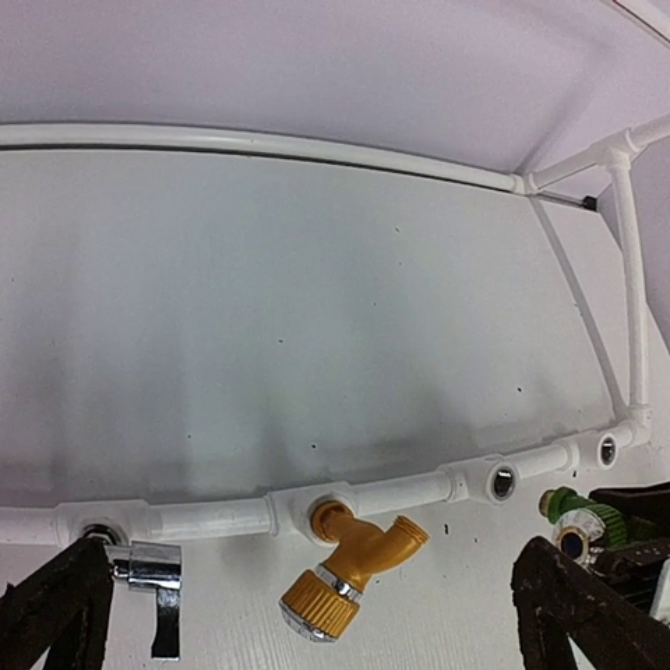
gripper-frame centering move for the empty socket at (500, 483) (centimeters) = right: 14.7 and down: 17.7
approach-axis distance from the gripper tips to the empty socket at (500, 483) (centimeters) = 19.9
